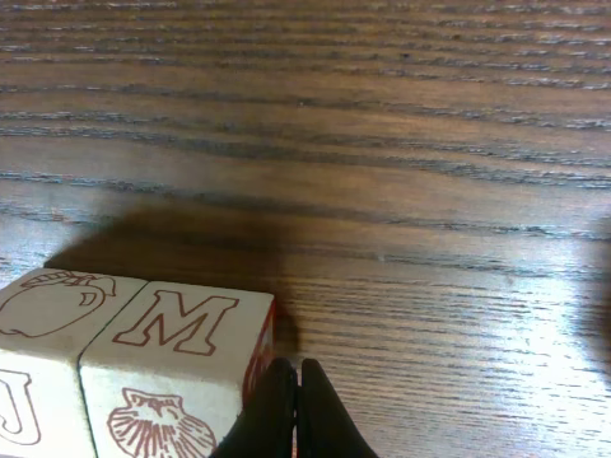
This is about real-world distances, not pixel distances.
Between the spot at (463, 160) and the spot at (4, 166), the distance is 10 centimeters.
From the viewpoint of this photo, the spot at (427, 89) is 8 centimeters away.
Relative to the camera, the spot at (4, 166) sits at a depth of 9 centimeters.
